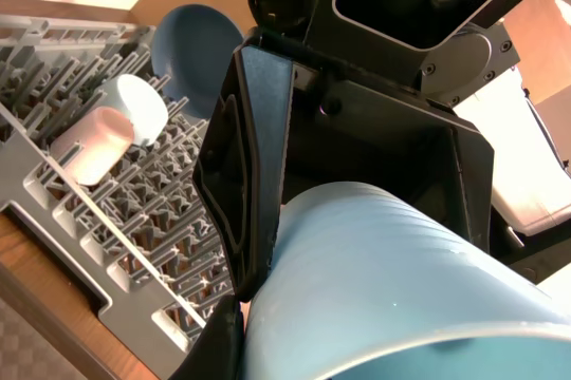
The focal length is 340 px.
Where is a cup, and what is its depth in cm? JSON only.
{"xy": [133, 96], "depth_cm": 51.1}
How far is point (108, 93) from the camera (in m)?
0.49
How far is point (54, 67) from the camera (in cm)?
51.6
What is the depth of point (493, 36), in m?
0.19
